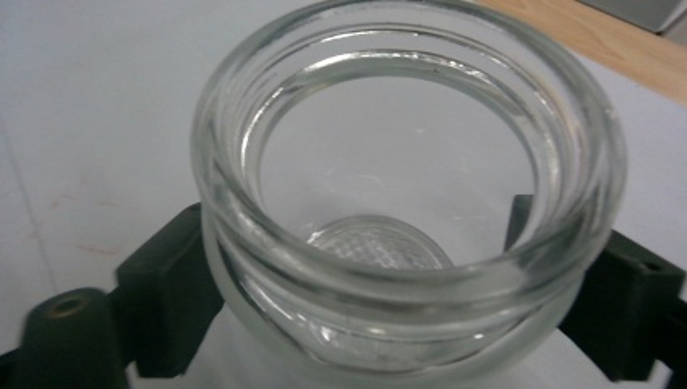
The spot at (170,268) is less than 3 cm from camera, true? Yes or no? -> no
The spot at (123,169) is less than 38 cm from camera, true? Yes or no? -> yes
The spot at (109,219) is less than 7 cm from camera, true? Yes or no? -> no
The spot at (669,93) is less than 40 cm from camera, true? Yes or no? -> yes
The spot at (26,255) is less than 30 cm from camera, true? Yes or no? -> yes
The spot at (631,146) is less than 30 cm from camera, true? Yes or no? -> yes
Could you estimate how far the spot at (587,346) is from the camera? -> 7.6 cm
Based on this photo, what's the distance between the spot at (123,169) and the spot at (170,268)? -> 13.3 cm
